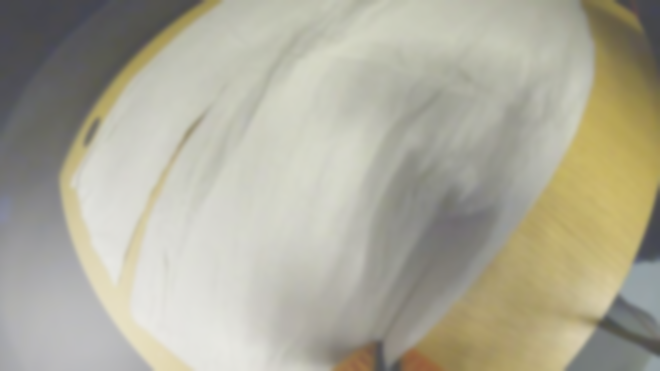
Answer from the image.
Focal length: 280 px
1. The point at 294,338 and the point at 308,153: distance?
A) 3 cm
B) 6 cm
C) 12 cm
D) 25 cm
C
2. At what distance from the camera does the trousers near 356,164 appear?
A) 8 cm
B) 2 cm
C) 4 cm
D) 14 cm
D
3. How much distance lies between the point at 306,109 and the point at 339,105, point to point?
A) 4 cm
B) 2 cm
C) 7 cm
B
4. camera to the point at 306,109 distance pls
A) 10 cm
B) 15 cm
B
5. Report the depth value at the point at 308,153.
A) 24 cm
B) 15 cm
B
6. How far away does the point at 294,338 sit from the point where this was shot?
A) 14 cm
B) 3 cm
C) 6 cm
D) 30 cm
A
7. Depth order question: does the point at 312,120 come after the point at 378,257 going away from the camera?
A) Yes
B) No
A
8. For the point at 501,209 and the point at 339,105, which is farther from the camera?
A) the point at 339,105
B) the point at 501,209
A
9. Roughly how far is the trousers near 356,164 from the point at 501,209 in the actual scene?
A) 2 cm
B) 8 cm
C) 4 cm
B
